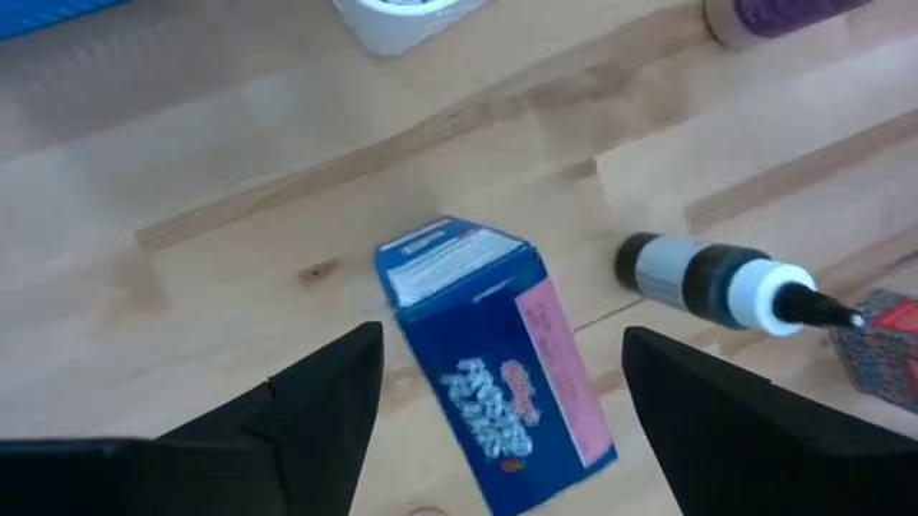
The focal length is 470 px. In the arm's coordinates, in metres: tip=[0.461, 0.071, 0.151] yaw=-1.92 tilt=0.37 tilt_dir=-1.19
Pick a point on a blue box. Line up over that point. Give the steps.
Blue box: at (464, 277)
Spot straight below the gripper: (499, 339)
Gap right in the picture ≈ -0.007 m
Gap up in the picture ≈ 0.014 m
Picture right, in the arm's axes = (cos(yaw), sin(yaw)) = (cos(-1.92), sin(-1.92)) = (-0.342, -0.940)
Picture up, in the arm's axes = (-sin(yaw), cos(yaw)) = (0.940, -0.342)
Move = gap right × picture right + gap up × picture up = -0.007 × (-0.342, -0.940) + 0.014 × (0.940, -0.342) = (0.016, 0.002) m
Goal = tip + move = (0.461, 0.071) + (0.016, 0.002) = (0.477, 0.073) m
Length of the move = √(0.016² + 0.002²) = 0.016 m
Lined up before the move (within 0.02 m)? 0.016 < 0.02, so yes
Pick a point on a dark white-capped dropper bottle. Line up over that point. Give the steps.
Dark white-capped dropper bottle: at (722, 281)
Spot straight below the gripper: (499, 339)
Gap right in the picture ≈ 0.107 m
Gap up in the picture ≈ 0.003 m
Picture right, in the arm's axes = (cos(yaw), sin(yaw)) = (cos(-1.92), sin(-1.92)) = (-0.342, -0.940)
Picture up, in the arm's axes = (-sin(yaw), cos(yaw)) = (0.940, -0.342)
Move = gap right × picture right + gap up × picture up = 0.107 × (-0.342, -0.940) + 0.003 × (0.940, -0.342) = (-0.034, -0.102) m
Goal = tip + move = (0.461, 0.071) + (-0.034, -0.102) = (0.427, -0.031) m
Length of the move = √((-0.034)² + (-0.102)²) = 0.108 m
Lined up before the move (within 0.02 m)? 0.108 ≥ 0.02, so no
